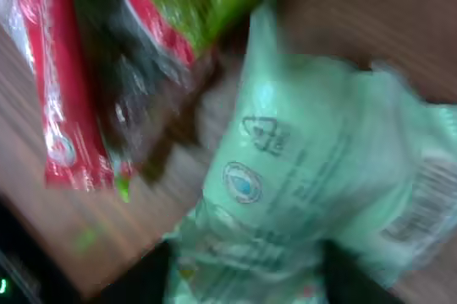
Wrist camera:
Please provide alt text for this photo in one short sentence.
A blurry close-up of a pale green plastic package beside red and green wrappers.
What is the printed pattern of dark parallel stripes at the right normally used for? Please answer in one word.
Scanning
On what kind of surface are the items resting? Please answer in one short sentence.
The items are resting on a brown surface that looks like wood.
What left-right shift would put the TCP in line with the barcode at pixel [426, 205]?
51 mm to the right.
